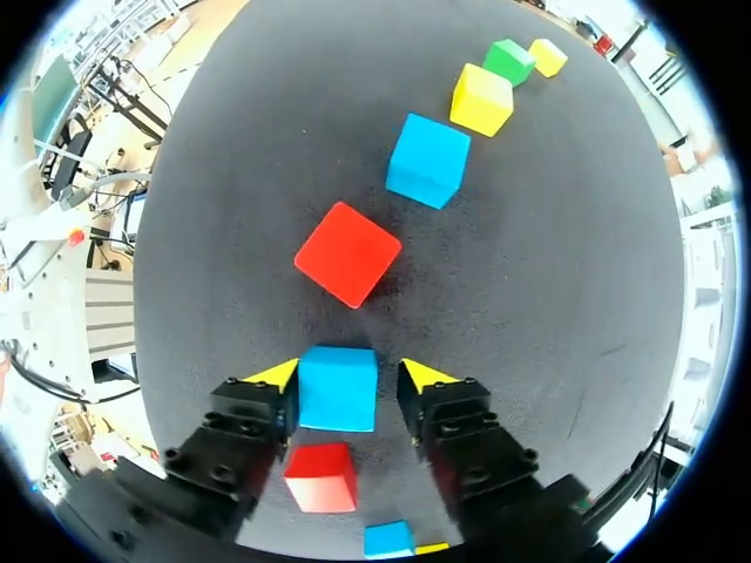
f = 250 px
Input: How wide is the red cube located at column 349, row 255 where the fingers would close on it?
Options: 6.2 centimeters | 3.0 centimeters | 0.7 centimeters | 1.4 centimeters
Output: 3.0 centimeters
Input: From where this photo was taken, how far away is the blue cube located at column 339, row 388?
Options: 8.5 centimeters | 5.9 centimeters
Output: 8.5 centimeters
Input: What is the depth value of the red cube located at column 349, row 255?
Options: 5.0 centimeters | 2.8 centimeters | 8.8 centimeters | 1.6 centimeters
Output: 8.8 centimeters
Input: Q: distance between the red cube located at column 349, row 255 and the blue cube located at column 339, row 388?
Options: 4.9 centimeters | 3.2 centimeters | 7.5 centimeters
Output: 4.9 centimeters
